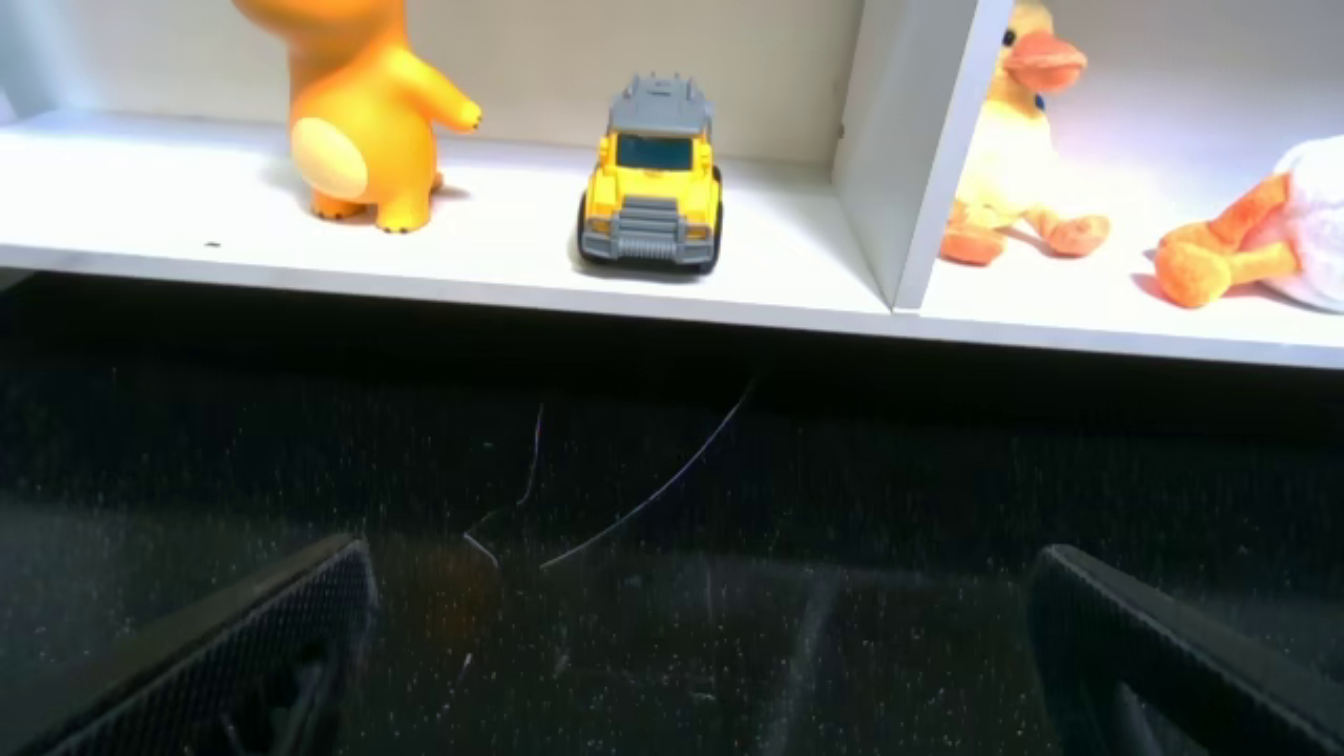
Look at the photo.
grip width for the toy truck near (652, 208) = 53 mm
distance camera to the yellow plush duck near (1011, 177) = 331 mm
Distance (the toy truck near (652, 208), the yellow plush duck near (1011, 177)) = 185 mm
